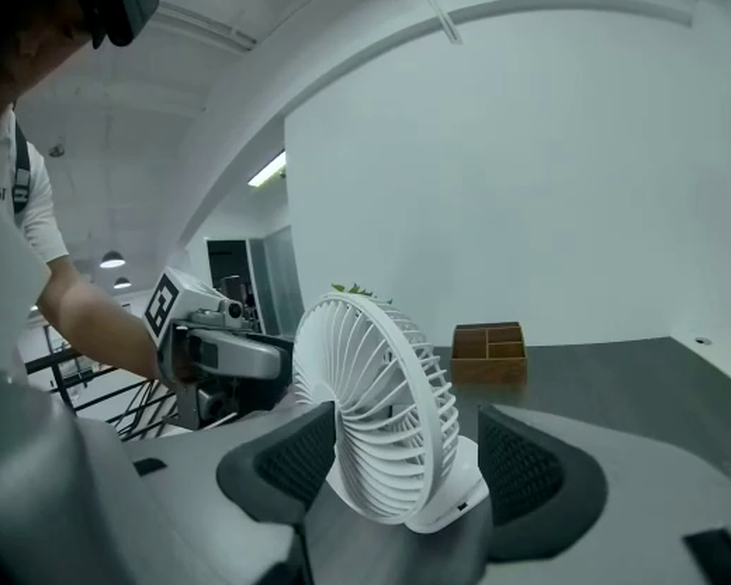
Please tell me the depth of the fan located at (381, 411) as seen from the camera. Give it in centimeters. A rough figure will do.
Maybe 8 cm.

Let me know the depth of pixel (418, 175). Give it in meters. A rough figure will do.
That's 0.71 m.

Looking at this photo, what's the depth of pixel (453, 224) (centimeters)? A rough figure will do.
Maybe 67 cm.

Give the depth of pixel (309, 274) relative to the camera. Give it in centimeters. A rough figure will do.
Depth: 111 cm.

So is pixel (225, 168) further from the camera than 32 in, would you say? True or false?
True

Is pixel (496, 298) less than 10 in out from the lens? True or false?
False

